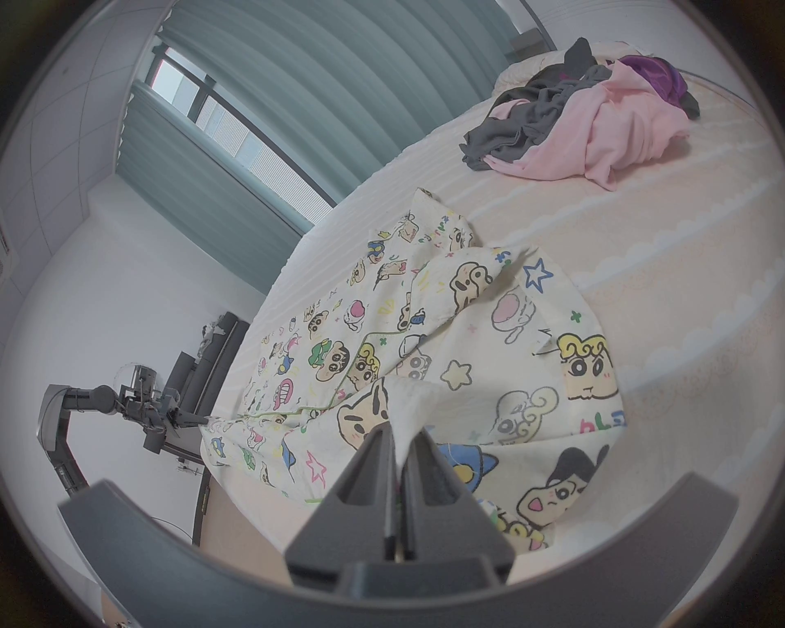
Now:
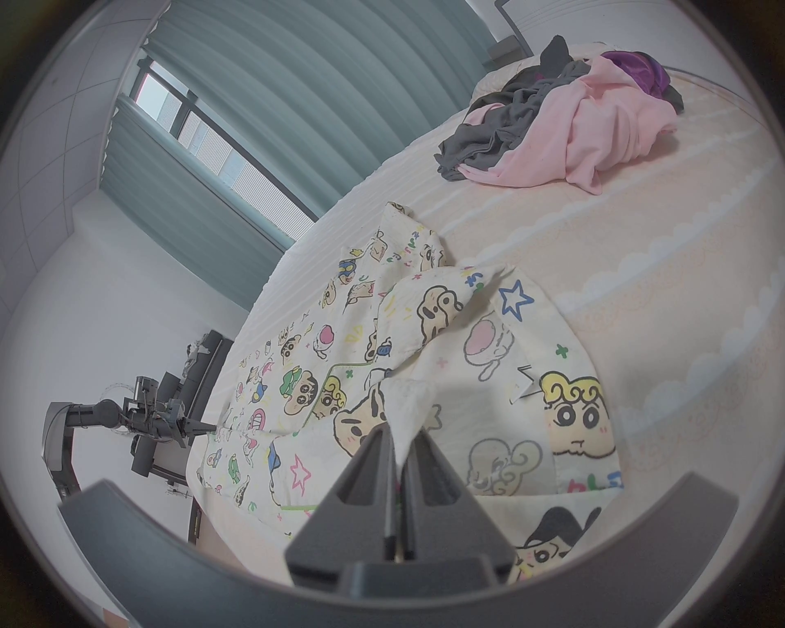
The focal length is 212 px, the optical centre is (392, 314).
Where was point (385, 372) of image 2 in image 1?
[420, 337]
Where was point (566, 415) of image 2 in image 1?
[578, 367]
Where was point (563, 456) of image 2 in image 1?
[576, 400]
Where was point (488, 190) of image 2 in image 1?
[512, 181]
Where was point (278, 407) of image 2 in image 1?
[308, 376]
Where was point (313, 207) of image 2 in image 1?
[331, 191]
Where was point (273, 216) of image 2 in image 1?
[291, 200]
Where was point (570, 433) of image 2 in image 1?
[582, 382]
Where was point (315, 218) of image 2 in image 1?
[333, 203]
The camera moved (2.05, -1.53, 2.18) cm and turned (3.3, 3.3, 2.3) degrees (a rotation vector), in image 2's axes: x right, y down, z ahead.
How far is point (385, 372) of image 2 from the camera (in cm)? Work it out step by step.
Match in image 1: (420, 337)
Lens distortion: small
Corrected for the turn = (420, 337) rotated by (-3.3, -3.3, -2.3) degrees = (409, 348)
Disparity in x = 409 - 385 = 24 px
Pixels from centre = 409 - 392 = 17 px
Depth = (focal length * move right - pixels from centre * move ahead) / disparity = (212 * 2.05 - 17 * 2.18) / 24 = (434.6 - 37.06) / 24 = 397.54 / 24 = 16.6 cm
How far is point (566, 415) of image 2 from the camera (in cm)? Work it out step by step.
Match in image 1: (578, 367)
Lens distortion: too large to triangulate
Depth by eye ≈ 7.7 cm
